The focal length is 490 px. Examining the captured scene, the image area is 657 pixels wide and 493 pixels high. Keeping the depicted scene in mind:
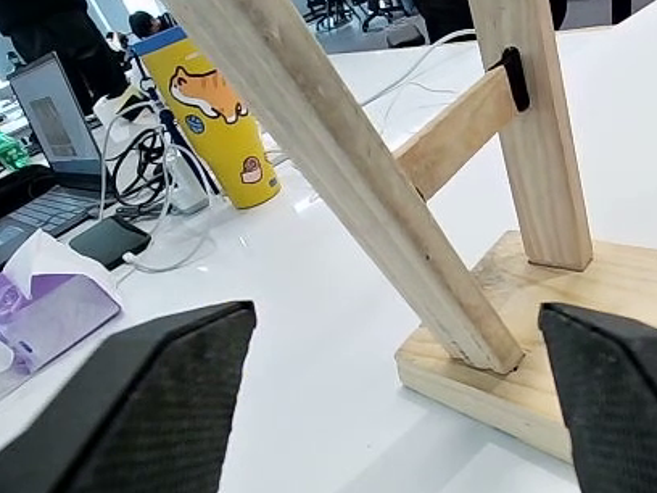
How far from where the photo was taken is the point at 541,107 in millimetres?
251

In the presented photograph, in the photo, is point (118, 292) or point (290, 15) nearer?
point (290, 15)

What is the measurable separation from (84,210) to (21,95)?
1.118 feet

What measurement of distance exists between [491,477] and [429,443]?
3.8 centimetres

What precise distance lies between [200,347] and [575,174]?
0.248 meters

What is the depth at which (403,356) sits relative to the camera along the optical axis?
26.9 centimetres

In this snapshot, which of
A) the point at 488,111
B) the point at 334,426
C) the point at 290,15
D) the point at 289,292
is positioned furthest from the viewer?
the point at 289,292

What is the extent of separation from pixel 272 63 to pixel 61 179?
1158 mm

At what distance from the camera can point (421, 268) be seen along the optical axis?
19.7 cm

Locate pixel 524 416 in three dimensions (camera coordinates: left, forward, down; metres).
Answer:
(-0.089, 0.209, 0.078)

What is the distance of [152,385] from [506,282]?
254mm

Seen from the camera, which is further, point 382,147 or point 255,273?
point 255,273

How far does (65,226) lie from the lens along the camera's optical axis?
35.31 inches

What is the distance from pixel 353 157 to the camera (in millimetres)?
170

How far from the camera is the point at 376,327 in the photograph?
339 millimetres

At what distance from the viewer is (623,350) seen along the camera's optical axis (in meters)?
0.063

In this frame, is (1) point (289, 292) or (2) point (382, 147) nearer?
(2) point (382, 147)

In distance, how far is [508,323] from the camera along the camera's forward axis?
25.7 centimetres

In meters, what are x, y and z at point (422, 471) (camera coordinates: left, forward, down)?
(-0.046, 0.231, 0.112)

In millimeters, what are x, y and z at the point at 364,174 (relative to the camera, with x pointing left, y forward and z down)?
(-13, 174, -25)

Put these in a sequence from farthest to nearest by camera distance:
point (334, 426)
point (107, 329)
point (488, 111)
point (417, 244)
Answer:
point (107, 329), point (334, 426), point (488, 111), point (417, 244)

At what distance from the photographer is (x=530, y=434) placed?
0.694 ft

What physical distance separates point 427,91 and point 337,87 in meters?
0.664
